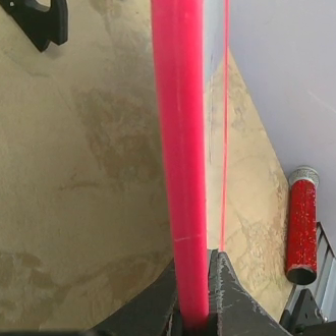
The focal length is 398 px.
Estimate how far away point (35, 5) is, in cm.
25.6
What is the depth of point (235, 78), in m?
0.605
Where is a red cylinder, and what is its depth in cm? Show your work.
Position in the image: (304, 225)
Endpoints: (288, 225), (316, 226)
Size in the image = sqrt((316 - 288)^2 + (226 - 225)^2) = 28 px
Actual size ≈ 4.1 cm
Depth = focal length * actual size / size in the image = 398 * 4.1 / 28 = 58.3 cm
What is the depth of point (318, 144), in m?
0.658
